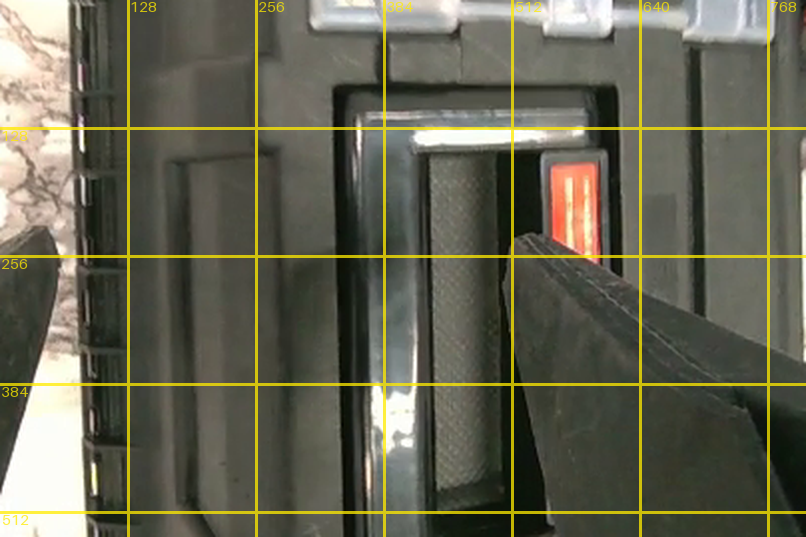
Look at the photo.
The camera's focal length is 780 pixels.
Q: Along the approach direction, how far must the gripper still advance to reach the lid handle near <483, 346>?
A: 0.3 inches
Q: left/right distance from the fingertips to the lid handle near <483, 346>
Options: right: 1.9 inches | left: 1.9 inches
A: right: 1.9 inches
